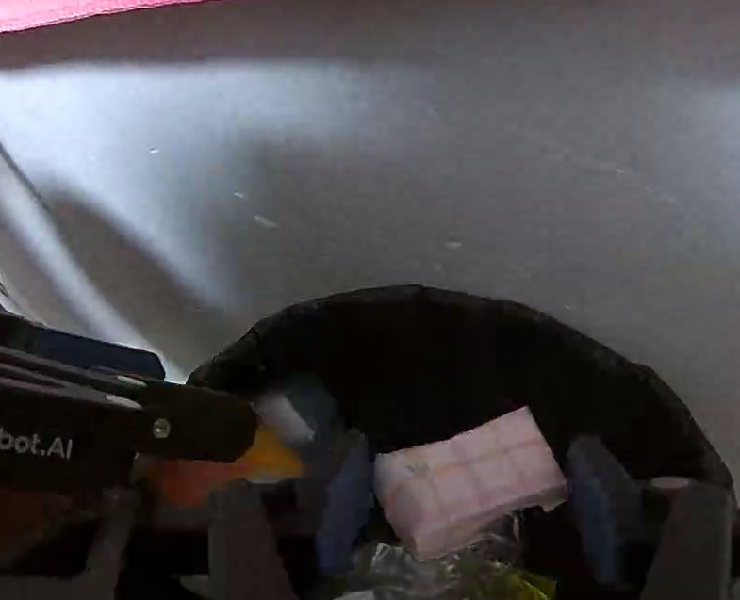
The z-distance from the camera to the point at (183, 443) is 15.7 cm.
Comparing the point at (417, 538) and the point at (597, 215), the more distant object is the point at (597, 215).
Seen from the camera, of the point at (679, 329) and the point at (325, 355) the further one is the point at (325, 355).
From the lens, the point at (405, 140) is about 27.9 cm away.
